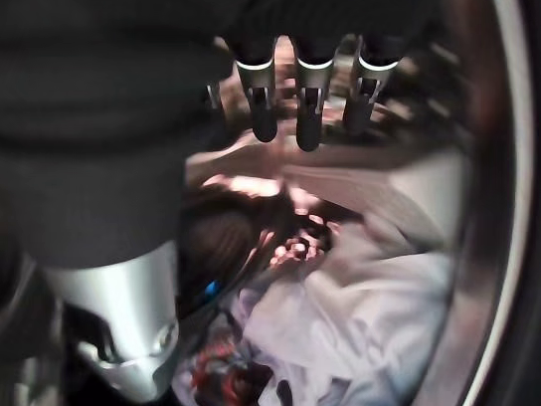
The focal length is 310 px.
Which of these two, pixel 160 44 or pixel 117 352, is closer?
pixel 160 44

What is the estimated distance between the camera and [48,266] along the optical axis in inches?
2.55

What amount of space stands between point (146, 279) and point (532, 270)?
0.458ft

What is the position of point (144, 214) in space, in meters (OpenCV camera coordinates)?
(-0.026, 0.002, 0.064)

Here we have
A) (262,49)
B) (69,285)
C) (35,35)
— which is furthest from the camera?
(262,49)

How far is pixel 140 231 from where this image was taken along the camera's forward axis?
6.5cm

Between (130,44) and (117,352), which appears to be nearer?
(130,44)

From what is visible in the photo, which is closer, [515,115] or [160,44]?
[160,44]

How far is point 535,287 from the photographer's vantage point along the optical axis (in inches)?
4.74

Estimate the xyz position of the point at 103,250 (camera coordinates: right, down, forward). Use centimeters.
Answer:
(-3.4, 1.0, 6.4)

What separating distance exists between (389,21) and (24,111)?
2.93 inches

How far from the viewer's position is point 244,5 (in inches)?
2.45

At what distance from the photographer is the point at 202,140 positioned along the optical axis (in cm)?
6.4

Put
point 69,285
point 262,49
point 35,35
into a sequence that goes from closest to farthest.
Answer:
point 35,35 → point 69,285 → point 262,49

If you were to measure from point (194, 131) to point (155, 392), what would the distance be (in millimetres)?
73

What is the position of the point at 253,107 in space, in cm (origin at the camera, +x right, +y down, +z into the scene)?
(-0.8, -4.5, 15.0)

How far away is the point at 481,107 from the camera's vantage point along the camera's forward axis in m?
0.131

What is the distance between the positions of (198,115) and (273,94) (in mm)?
92

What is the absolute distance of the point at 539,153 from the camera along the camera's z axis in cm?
11.8

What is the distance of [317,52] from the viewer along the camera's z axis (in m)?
0.115

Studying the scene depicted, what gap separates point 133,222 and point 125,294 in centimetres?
1.9

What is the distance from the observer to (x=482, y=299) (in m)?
0.136
